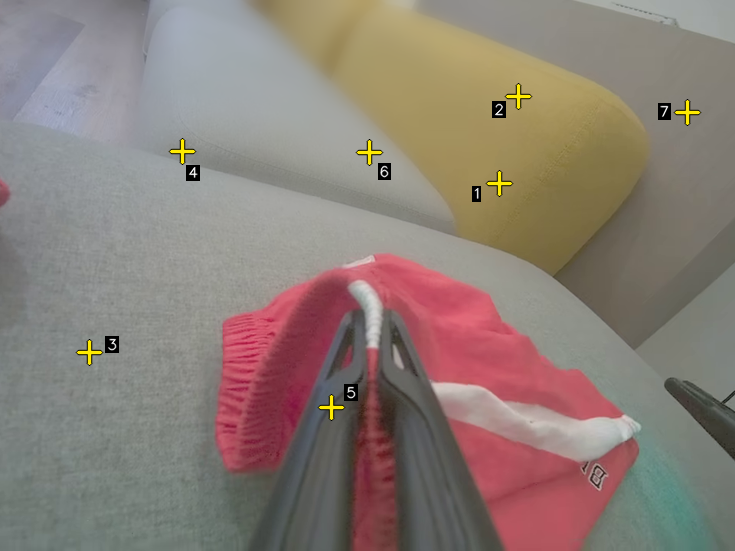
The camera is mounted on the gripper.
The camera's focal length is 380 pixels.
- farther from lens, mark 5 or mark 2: mark 2
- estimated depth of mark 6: 71 cm
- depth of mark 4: 49 cm
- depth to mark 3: 15 cm
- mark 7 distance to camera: 78 cm
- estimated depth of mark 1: 77 cm
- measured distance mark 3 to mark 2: 86 cm
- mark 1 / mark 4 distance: 59 cm
